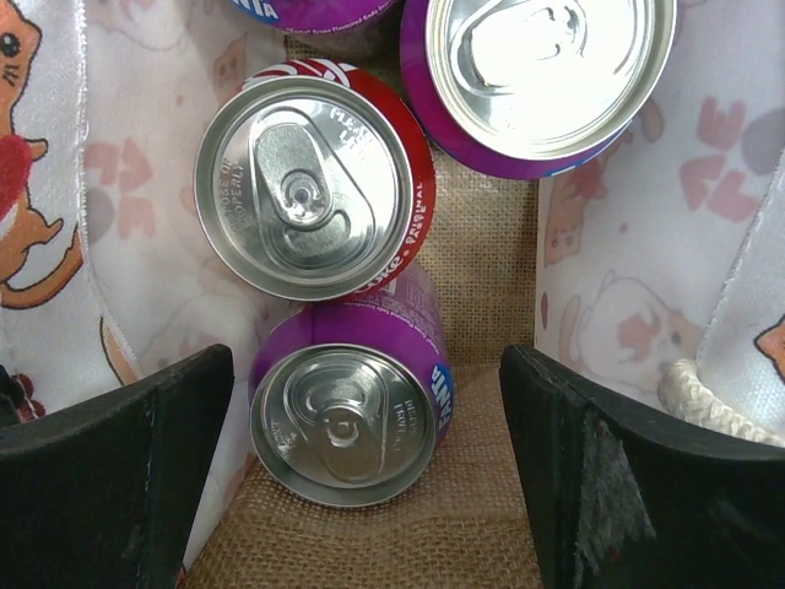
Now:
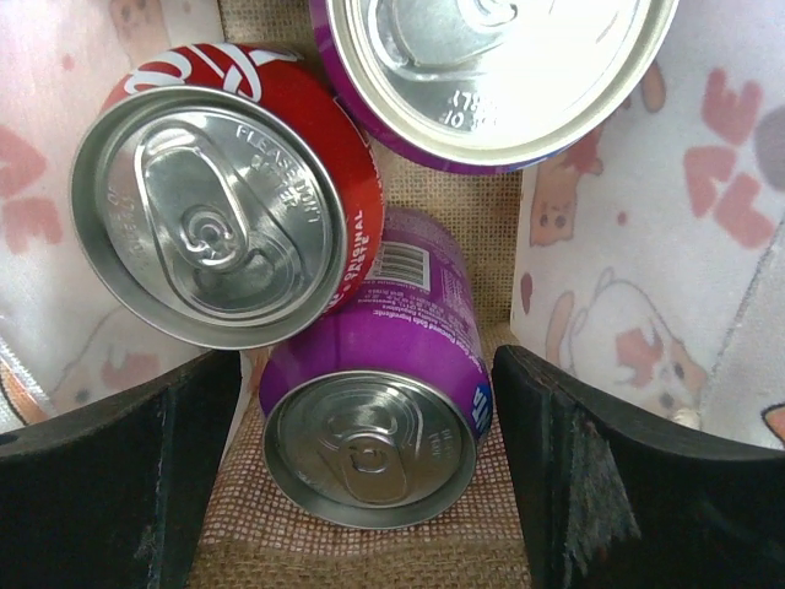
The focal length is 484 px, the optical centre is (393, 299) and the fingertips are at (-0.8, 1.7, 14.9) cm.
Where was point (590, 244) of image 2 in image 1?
[595, 254]
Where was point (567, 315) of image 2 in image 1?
[575, 316]
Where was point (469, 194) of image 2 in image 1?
[489, 232]
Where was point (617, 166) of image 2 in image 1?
[619, 188]
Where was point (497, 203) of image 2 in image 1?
[514, 240]
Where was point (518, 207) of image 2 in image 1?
[534, 243]
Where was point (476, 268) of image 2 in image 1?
[495, 300]
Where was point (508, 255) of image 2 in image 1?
[524, 289]
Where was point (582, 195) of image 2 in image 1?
[587, 216]
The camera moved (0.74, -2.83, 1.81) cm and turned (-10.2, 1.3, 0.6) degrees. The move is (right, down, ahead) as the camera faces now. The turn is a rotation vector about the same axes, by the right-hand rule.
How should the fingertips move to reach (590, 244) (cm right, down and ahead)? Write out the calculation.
Same point in image 1: (595, 254)
Lens distortion: small
Corrected for the turn = (595, 254) rotated by (10.2, -1.3, -0.6) degrees = (588, 163)
Parallax in y = 163 - 244 = -81 px
Pixels from centre = 163 - 299 = -136 px
Depth = (focal length * move down - pixels from centre * move ahead) / parallax = (484 * (-2.83) - (-136) * 1.81) / (-81) = (-1369.72 - (-246.16)) / (-81) = -1123.56 / (-81) = 13.9 cm
Right of the camera = (x - centre x) * depth / focal length = (590 - 393) * 13.9 / 484 = 5.7 cm
Down from the camera = (y - centre y) * depth / focal length = (244 - 299) * 13.9 / 484 = -1.6 cm
From the fingertips = (right, down, depth) - fingertips = (5.7, -1.6, 13.9) - (-0.8, 1.7, 14.9) = (6.5, -3.3, -1.0) cm
Between the fingers? no
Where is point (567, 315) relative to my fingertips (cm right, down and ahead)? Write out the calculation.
Same point in image 1: (575, 316)
Lens distortion: small
Corrected for the turn = (575, 316) rotated by (10.2, -1.3, -0.6) degrees = (564, 228)
Parallax in y = 228 - 315 = -87 px
Pixels from centre = 228 - 299 = -71 px
Depth = (focal length * move down - pixels from centre * move ahead) / parallax = (484 * (-2.83) - (-71) * 1.81) / (-87) = (-1369.72 - (-128.51)) / (-87) = -1241.21 / (-87) = 14.3 cm
Right of the camera = (x - centre x) * depth / focal length = (567 - 393) * 14.3 / 484 = 5.1 cm
Down from the camera = (y - centre y) * depth / focal length = (315 - 299) * 14.3 / 484 = 0.5 cm
From the fingertips = (right, down, depth) - fingertips = (5.1, 0.5, 14.3) - (-0.8, 1.7, 14.9) = (5.9, -1.2, -0.6) cm
Between the fingers? no
